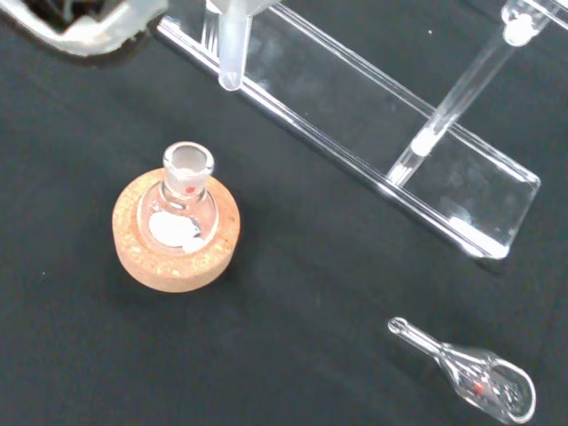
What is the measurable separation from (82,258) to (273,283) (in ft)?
0.41

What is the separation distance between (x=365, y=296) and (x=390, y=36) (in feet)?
0.86

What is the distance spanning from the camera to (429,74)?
1.638 ft

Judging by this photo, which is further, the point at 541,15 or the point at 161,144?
the point at 161,144

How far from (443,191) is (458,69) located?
0.14 meters

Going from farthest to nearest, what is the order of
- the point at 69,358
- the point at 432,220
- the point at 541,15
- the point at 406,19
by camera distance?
the point at 406,19, the point at 432,220, the point at 69,358, the point at 541,15

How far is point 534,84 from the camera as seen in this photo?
52.6 centimetres

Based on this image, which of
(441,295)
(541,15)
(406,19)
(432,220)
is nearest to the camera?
(541,15)

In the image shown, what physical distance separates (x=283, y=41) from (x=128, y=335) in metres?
0.28

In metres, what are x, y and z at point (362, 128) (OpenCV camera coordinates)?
(0.063, -0.072, 0.452)

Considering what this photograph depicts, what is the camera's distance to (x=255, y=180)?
40.6 cm

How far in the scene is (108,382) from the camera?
0.32 metres

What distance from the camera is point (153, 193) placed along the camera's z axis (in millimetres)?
338

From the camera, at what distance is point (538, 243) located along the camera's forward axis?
44.0 centimetres

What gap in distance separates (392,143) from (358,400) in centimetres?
21.1

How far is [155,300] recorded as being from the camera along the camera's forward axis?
1.145ft

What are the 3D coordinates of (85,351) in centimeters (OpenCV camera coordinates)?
(-12.0, 8.2, 32.6)

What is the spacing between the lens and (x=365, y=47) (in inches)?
19.55

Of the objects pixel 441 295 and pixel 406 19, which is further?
pixel 406 19

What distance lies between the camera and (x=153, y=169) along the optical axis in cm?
39.0

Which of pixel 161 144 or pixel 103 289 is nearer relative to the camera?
pixel 103 289

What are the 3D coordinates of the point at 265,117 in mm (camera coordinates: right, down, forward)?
(-17, -77, 435)

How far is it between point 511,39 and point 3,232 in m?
0.33
